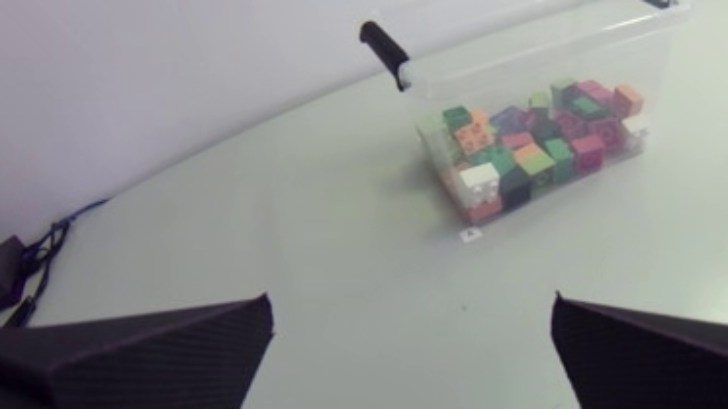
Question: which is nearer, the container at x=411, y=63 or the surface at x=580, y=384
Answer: The surface at x=580, y=384 is the nearer one.

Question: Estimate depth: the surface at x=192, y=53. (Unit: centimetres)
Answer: Roughly 59.8 cm.

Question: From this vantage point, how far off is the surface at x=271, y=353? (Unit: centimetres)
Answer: Around 38.2 cm.

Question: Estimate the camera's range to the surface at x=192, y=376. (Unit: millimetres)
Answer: About 72 mm from the camera.

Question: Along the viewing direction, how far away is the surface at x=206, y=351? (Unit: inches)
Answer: Somewhere near 3.0 in.

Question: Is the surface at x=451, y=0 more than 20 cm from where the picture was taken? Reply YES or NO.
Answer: YES.

